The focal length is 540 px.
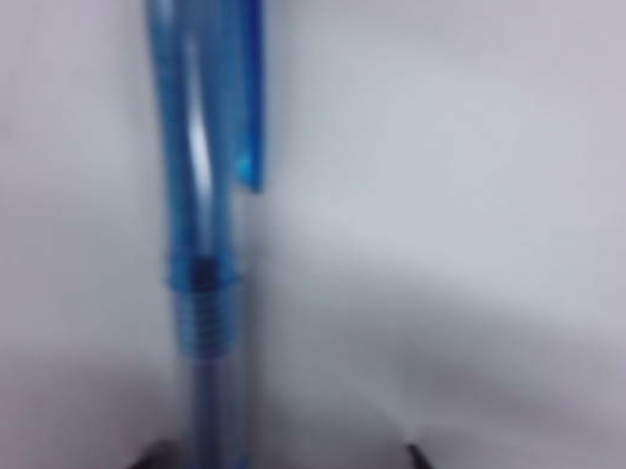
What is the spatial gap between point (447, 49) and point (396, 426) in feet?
0.22

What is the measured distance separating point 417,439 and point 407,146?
0.188ft

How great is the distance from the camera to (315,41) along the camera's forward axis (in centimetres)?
8.0

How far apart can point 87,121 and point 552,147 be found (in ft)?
0.23

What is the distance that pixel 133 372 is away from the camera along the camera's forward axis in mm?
99

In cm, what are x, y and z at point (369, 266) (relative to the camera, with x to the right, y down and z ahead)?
(1.0, 0.5, 9.2)

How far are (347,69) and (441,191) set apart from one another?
24 mm

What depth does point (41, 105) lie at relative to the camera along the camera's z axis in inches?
3.29

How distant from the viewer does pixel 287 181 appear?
8.7cm

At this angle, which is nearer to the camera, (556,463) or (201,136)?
(201,136)

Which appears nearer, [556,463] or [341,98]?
[341,98]

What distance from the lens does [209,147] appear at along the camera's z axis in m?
0.08

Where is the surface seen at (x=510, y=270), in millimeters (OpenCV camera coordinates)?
(34, 6, 92)

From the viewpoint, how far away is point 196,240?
0.282 feet

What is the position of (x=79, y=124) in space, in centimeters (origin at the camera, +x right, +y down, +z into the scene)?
(-3.5, -1.7, 8.4)

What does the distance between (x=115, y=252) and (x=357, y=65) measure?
0.05 meters

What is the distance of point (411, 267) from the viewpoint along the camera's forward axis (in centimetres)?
9.2

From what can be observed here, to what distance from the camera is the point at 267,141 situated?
8.4 cm

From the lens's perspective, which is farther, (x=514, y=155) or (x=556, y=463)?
(x=556, y=463)

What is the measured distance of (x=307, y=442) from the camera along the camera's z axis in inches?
4.12

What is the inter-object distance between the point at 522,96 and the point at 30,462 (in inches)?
4.34
